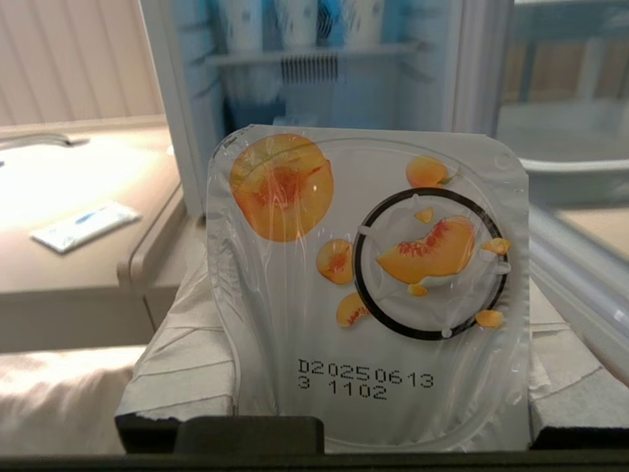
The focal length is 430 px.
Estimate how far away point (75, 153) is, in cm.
94.3
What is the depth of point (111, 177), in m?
0.790
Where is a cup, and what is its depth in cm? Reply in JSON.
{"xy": [296, 35], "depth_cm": 63.4}
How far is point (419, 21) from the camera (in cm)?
56.8
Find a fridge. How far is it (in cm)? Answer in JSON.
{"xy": [427, 79], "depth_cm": 56.4}
